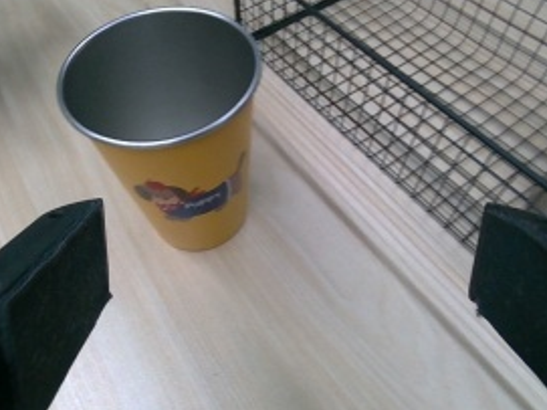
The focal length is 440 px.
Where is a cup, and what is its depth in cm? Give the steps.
Location: (162, 73)
Edges: (146, 215), (165, 8)
Apparent span = sqrt((165 - 146)**2 + (215 - 8)**2) = 208 px
True span ~ 10.0 cm
Depth = focal length * true span / apparent span = 440 * 10.0 / 208 = 21.2 cm
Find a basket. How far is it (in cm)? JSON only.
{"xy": [453, 51], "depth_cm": 34.4}
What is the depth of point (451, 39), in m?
0.352
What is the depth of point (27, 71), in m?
0.360
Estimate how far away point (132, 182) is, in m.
0.194
